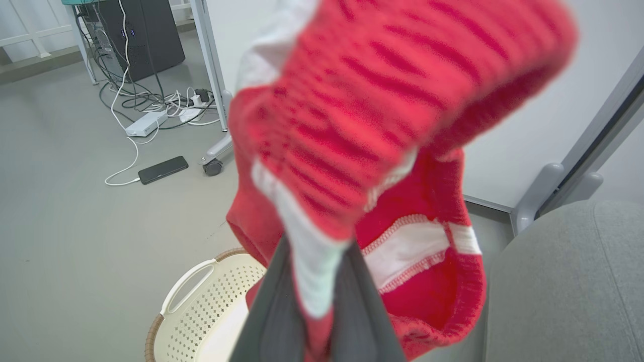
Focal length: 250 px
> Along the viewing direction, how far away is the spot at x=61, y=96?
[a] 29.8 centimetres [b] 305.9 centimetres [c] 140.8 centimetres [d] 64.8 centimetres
c
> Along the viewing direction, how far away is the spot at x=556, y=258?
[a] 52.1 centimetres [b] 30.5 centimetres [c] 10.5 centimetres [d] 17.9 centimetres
b
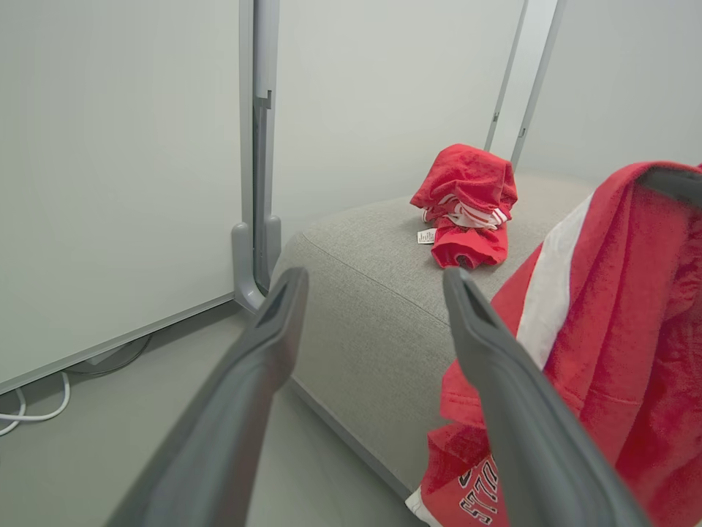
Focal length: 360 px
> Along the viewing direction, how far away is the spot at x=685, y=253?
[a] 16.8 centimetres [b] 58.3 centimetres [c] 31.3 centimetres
a
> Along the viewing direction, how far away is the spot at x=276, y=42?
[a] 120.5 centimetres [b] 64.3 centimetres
b
